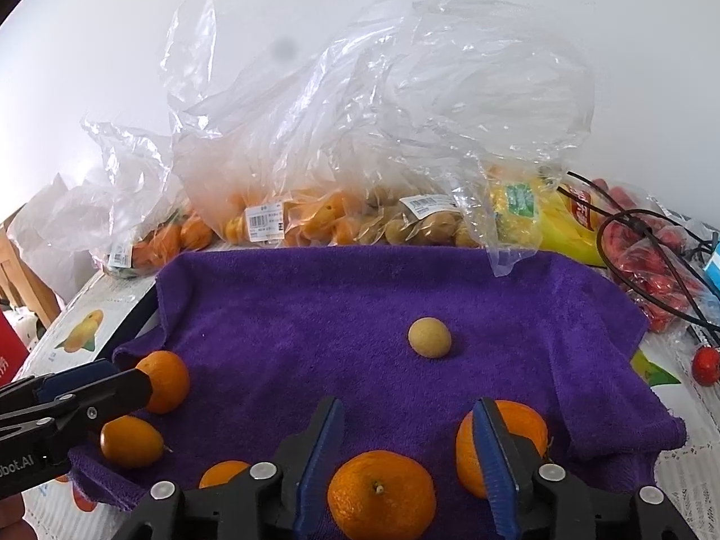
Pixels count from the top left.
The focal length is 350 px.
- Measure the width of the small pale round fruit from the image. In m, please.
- 0.026 m
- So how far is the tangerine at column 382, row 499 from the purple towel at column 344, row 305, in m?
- 0.160 m
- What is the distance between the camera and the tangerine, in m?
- 0.109 m
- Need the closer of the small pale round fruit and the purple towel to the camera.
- the small pale round fruit
